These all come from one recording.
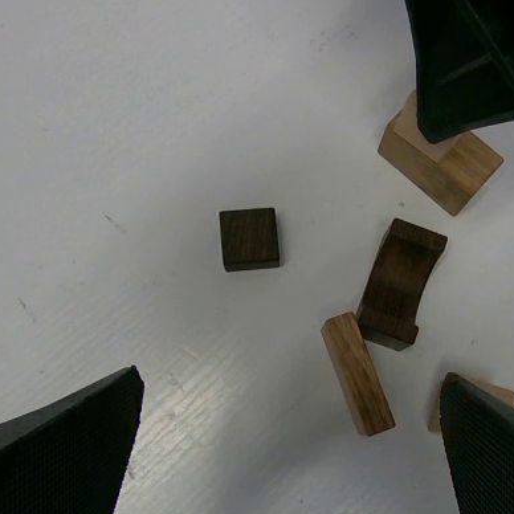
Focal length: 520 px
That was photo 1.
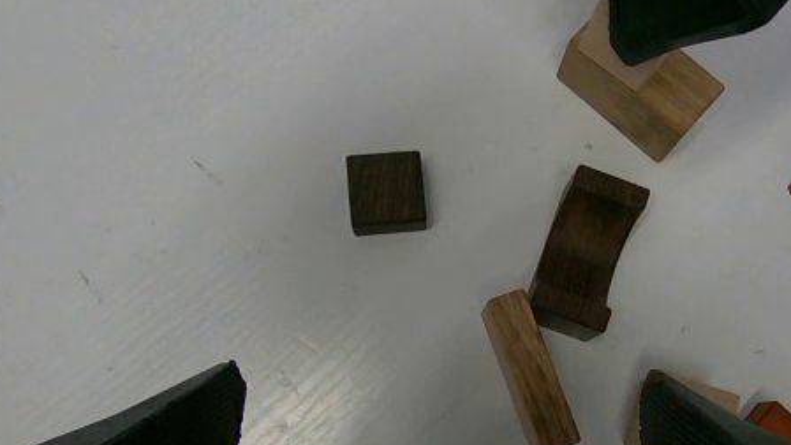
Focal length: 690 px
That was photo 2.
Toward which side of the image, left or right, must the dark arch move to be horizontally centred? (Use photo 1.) left
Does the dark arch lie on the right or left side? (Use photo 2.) right
